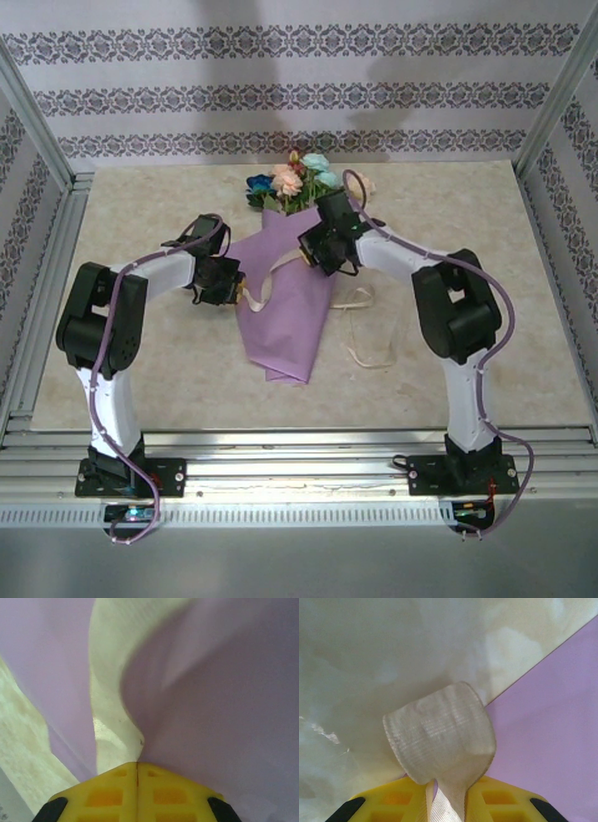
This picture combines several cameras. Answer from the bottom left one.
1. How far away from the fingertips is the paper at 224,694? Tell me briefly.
The paper at 224,694 is located 5 cm from the end effector's fingertips.
